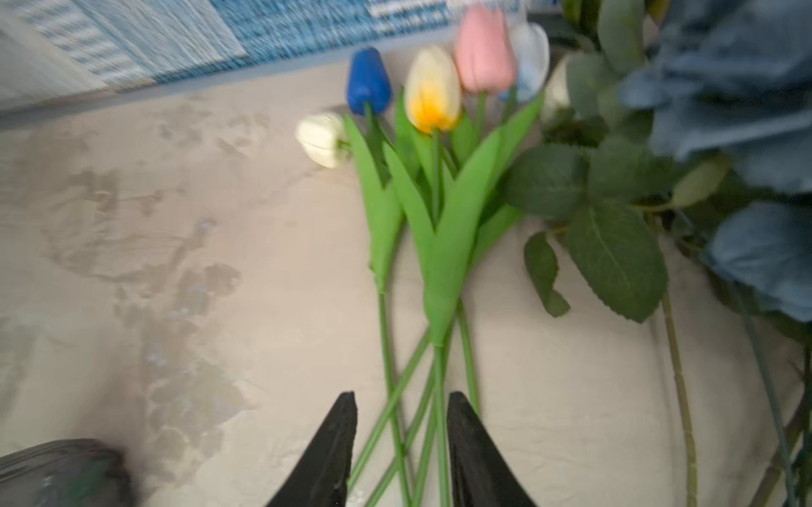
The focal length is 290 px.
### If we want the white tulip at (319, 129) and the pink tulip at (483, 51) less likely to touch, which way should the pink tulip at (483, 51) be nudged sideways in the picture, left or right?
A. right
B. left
A

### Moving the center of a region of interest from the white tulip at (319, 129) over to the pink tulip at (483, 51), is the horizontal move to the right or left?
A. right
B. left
A

